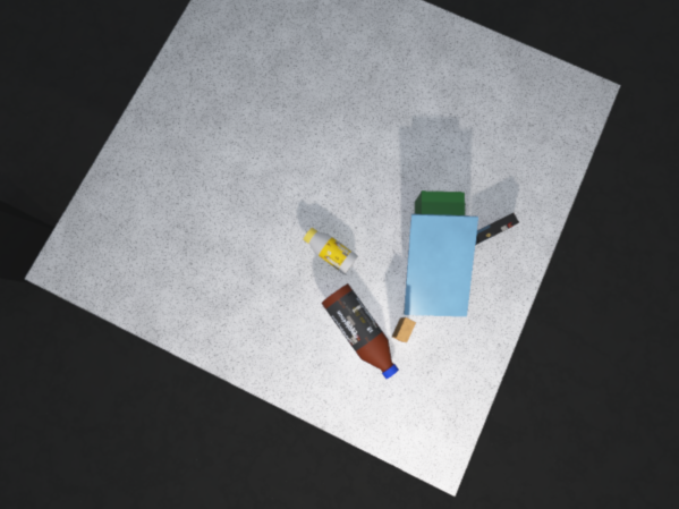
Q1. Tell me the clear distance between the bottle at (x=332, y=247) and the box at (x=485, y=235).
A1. 22.0 centimetres.

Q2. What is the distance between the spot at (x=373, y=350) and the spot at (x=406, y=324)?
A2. 7.3 centimetres.

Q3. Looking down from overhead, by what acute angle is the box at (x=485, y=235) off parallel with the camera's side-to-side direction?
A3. 27°.

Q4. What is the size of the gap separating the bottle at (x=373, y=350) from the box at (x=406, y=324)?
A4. 0.9 centimetres.

